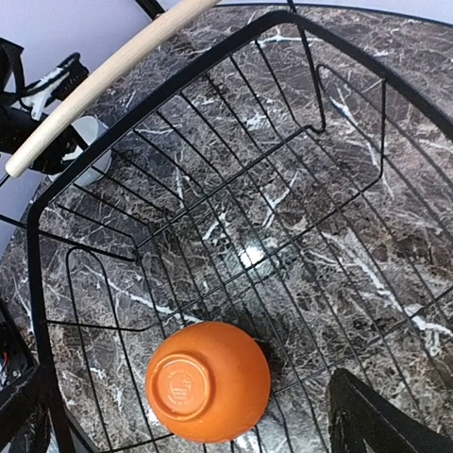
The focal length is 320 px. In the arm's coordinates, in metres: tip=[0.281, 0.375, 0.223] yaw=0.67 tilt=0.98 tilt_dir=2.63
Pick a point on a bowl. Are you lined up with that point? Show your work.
Bowl: at (209, 375)
Where the gripper would land if it went straight down: (305, 368)
Offset right in the picture ≈ -0.058 m
Offset up in the picture ≈ 0.000 m
Picture right, in the arm's axes = (cos(yaw), sin(yaw)) = (cos(0.67), sin(0.67)) = (0.784, 0.621)
Picture up, in the arm's axes = (-sin(yaw), cos(yaw)) = (-0.621, 0.784)
Move = offset right × picture right + offset up × picture up = -0.058 × (0.784, 0.621) + 0.000 × (-0.621, 0.784) = (-0.045, -0.036) m
New position = tip + move = (0.281, 0.375) + (-0.045, -0.036) = (0.236, 0.339) m
Distance to move = √((-0.045)² + (-0.036)²) = 0.058 m
Lined up (within 0.02 m)? 0.058 ≥ 0.02, so no
